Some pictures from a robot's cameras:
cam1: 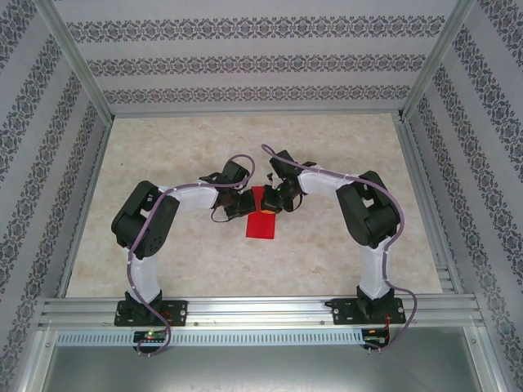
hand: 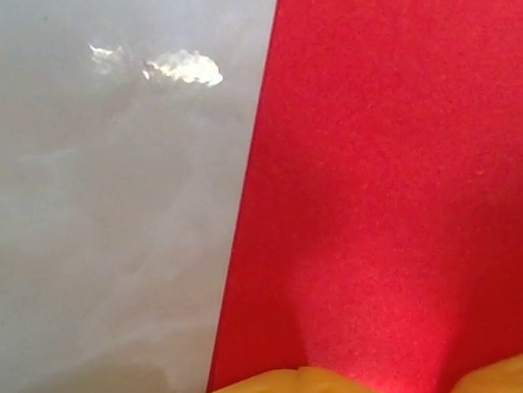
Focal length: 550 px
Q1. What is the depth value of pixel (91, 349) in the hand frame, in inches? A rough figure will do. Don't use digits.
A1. Three inches

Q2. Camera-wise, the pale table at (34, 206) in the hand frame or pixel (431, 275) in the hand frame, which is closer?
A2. The pale table at (34, 206) in the hand frame

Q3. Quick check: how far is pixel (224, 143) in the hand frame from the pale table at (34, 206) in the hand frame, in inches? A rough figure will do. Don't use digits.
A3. One inch

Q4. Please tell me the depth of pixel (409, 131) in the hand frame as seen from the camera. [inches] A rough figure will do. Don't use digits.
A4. Three inches

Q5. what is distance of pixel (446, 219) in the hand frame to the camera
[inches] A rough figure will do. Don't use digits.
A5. Four inches

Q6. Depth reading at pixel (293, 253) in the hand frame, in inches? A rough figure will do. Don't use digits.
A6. Three inches

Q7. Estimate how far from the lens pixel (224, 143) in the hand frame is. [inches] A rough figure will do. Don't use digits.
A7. Three inches

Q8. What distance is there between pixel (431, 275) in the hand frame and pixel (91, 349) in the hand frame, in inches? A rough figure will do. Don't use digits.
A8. Two inches

